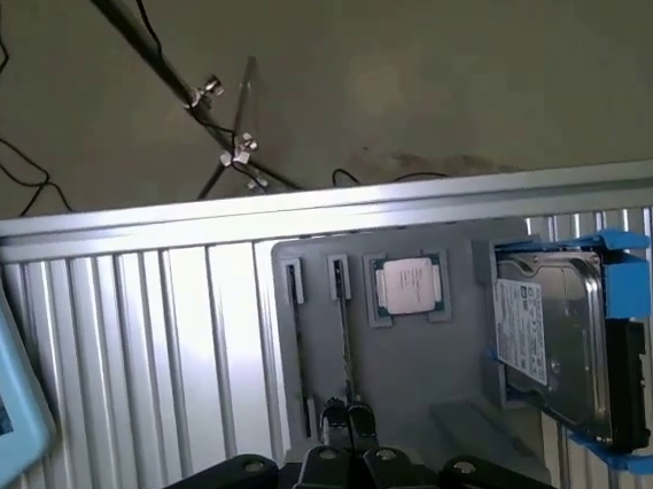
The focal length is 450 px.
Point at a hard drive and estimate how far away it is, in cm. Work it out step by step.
Location: (574, 362)
Opposite edges: (565, 250), (575, 431)
Size in the image = sqrt((575 - 565)^2 + (431 - 250)^2) = 181 px
Actual size ≈ 9.9 cm
Distance from the camera = focal length * actual size / size in the image = 450 * 9.9 / 181 = 24.6 cm
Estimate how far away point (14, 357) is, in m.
0.343
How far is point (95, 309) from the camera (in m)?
0.378
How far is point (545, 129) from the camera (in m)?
1.233
